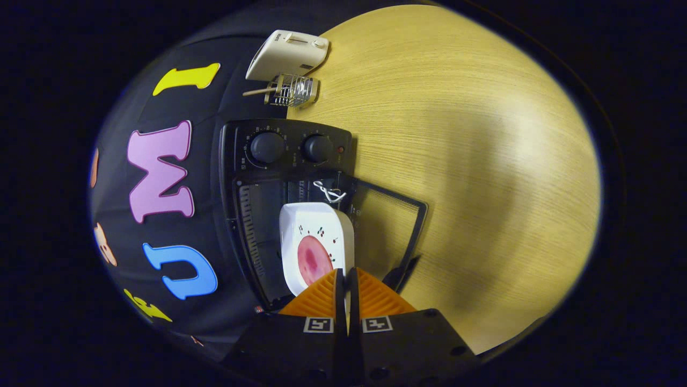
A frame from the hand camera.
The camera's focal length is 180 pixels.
- How far back from the lens is point (320, 78)? Reply in plain English.
- About 30.0 cm from the camera.
- Can the camera see the black toaster oven right now? Yes or no?
- yes
- is point (274, 108) behind the light wooden table at (461, 161) depth-wise
Yes or no? Don't guess: give not visible if it isn't shown.
- yes
